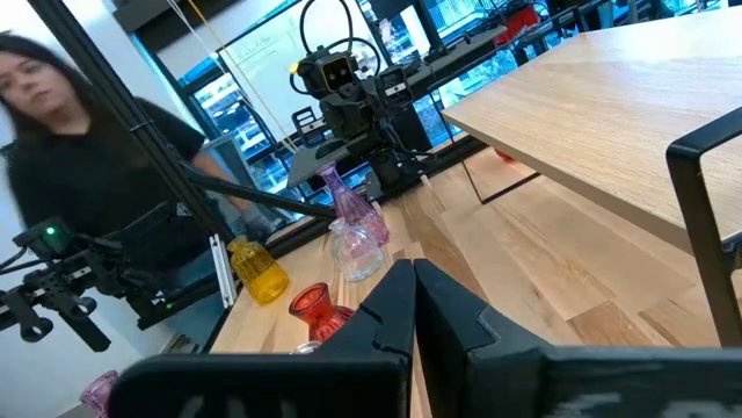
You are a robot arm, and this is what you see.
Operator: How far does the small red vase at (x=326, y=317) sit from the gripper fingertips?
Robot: The gap is 0.220 metres.
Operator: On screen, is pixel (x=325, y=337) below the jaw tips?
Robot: Yes.
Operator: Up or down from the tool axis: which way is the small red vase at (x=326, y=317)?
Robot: You'd move down.
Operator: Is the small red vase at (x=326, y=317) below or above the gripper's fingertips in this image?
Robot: The small red vase at (x=326, y=317) appears below the gripper's fingertips in the image.
